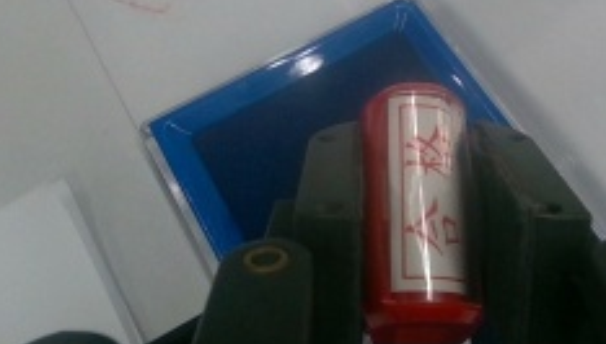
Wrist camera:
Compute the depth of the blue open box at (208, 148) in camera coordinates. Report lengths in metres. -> The depth is 0.150 metres.
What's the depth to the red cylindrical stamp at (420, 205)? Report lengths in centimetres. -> Roughly 8.9 centimetres from the viewpoint.
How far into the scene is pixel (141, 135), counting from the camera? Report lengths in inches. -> Depth: 6.7 inches.
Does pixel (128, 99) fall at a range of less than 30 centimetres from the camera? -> yes
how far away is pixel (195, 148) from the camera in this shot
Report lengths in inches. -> That's 5.9 inches.
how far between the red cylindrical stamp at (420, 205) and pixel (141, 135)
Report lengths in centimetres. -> It comes to 10.6 centimetres.
